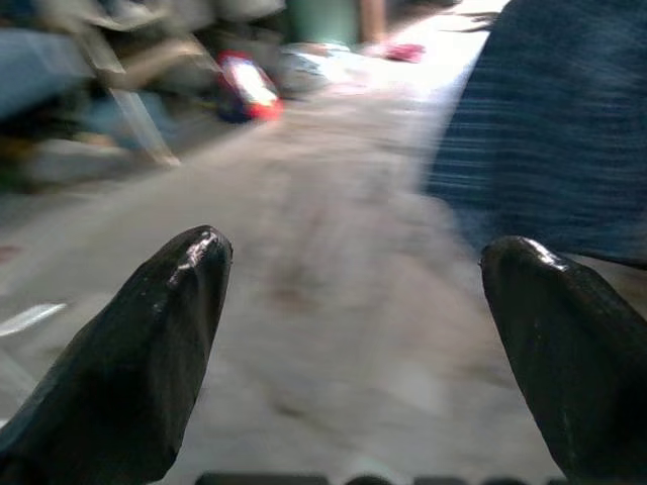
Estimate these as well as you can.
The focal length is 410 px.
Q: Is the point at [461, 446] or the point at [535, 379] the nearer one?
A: the point at [535, 379]
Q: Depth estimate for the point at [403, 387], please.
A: 84.4 cm
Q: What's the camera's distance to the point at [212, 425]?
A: 84.1 cm
